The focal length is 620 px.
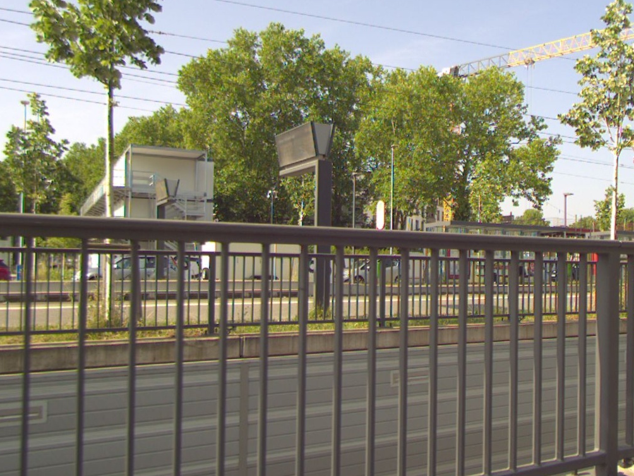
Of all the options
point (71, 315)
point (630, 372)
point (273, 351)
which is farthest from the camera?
point (630, 372)

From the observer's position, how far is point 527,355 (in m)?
9.78

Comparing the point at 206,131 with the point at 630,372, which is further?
the point at 206,131

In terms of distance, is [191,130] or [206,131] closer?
[206,131]

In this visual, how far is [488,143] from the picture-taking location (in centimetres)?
4989

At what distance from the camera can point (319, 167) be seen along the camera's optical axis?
11109mm

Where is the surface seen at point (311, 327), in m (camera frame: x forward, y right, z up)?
(8.31, -0.06, -1.15)

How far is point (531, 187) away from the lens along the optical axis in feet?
160

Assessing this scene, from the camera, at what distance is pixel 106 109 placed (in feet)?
27.5

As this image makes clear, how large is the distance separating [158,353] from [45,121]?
17.2 m

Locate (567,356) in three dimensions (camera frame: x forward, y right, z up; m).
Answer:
(10.20, 4.24, -1.91)

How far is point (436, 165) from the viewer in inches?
1927

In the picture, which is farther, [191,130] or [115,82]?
[191,130]

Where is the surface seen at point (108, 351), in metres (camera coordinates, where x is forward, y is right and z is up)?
(7.10, -2.31, -1.21)

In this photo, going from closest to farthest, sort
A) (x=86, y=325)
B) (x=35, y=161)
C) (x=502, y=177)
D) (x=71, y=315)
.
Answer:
1. (x=86, y=325)
2. (x=71, y=315)
3. (x=35, y=161)
4. (x=502, y=177)

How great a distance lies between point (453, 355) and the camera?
912 cm

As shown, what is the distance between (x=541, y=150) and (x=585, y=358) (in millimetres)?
42280

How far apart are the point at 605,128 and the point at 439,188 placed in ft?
121

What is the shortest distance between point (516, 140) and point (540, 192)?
16.0 feet

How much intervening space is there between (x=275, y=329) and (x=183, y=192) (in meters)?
34.9

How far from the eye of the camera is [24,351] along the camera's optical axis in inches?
264

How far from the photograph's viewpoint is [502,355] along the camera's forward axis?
9.58m

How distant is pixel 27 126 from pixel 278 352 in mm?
17917
